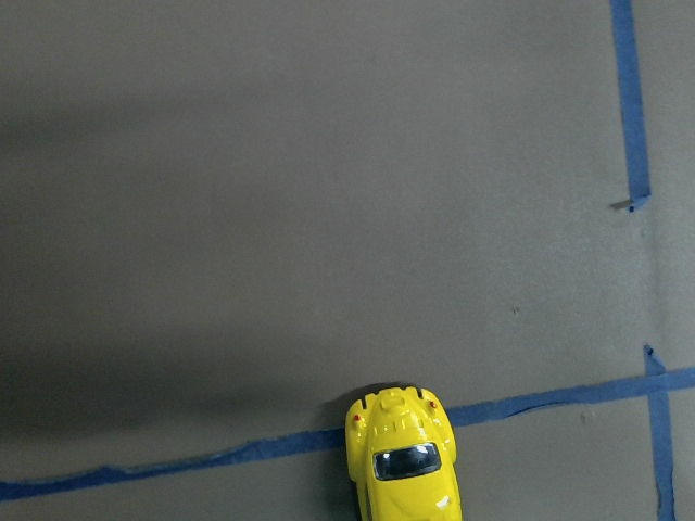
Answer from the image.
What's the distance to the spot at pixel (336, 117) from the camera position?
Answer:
The depth is 0.212 m.
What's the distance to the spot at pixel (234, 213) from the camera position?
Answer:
The depth is 0.213 m.
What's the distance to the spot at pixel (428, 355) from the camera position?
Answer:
The depth is 0.224 m.
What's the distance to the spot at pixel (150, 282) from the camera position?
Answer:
The depth is 0.213 m.
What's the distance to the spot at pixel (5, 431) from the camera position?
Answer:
The depth is 0.215 m.
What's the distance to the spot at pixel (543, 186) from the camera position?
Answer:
The depth is 0.221 m.
